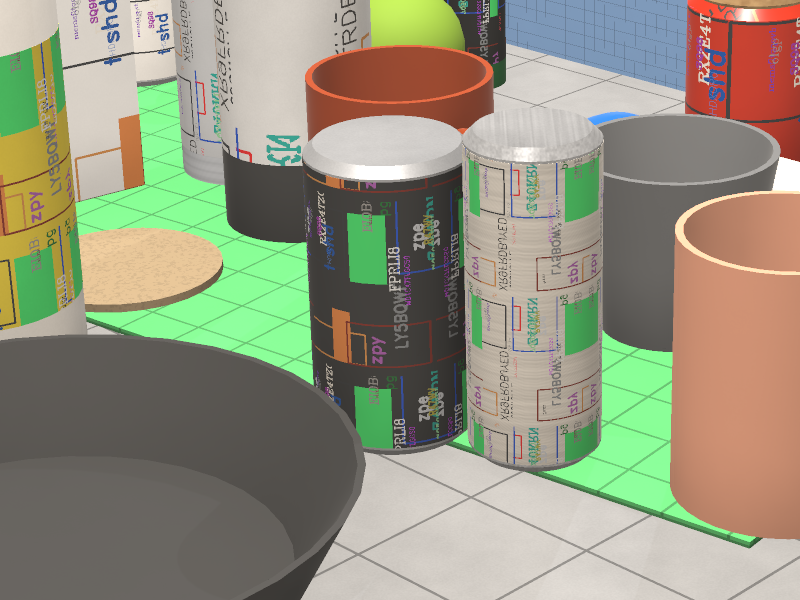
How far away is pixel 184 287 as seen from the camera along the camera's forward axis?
1042 millimetres

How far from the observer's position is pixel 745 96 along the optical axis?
1147 mm

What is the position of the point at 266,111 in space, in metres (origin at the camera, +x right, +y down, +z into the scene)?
(-0.064, -0.090, 1.073)

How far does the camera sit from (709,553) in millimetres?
820

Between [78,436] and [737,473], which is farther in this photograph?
[78,436]

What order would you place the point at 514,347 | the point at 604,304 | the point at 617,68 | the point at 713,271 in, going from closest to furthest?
the point at 713,271
the point at 514,347
the point at 604,304
the point at 617,68

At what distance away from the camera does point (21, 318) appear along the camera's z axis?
925mm

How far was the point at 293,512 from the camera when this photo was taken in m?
0.836

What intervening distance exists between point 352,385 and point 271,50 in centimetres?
23.8

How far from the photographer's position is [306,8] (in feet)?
3.449

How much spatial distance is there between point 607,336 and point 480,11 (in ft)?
1.168

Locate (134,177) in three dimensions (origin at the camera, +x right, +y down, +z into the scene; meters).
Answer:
(-0.138, -0.064, 1.171)

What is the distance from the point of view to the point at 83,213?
1.143 m

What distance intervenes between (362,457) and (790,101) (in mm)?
440

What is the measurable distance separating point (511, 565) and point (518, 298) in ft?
0.329

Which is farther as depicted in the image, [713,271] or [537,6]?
[537,6]

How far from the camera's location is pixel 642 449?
2.919 ft

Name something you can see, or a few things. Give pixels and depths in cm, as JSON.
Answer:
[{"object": "can", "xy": [388, 278], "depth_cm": 85.7}]
